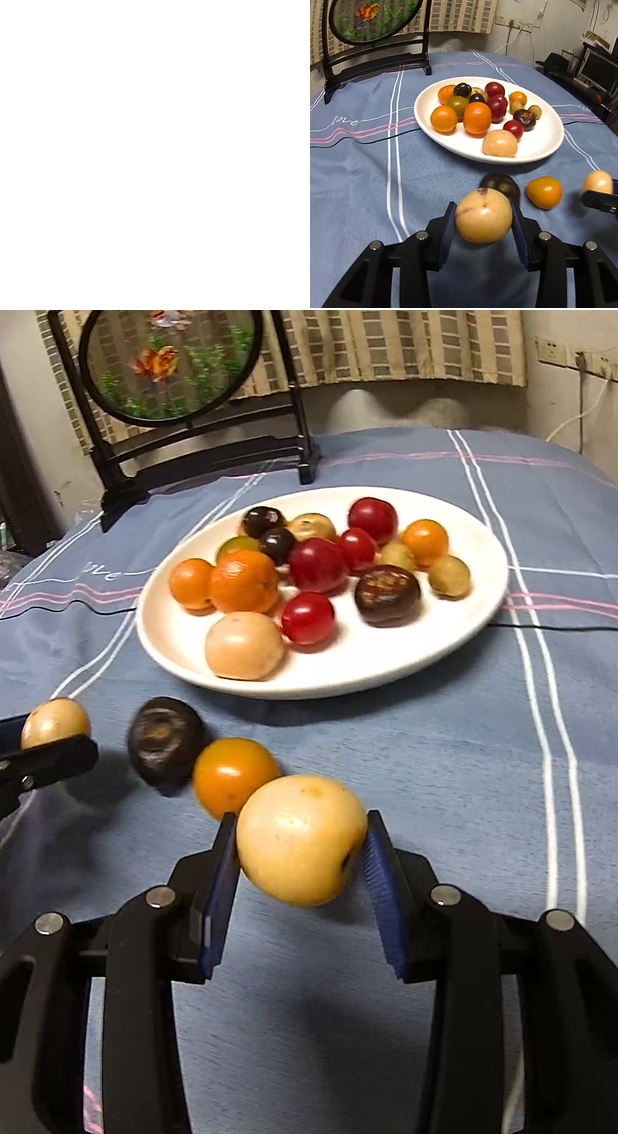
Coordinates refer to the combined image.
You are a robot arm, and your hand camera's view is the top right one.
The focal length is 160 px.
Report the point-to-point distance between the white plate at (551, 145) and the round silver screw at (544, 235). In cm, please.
17.6
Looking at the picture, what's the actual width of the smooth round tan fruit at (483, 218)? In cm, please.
3.9
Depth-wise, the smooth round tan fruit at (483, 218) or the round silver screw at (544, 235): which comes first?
round silver screw
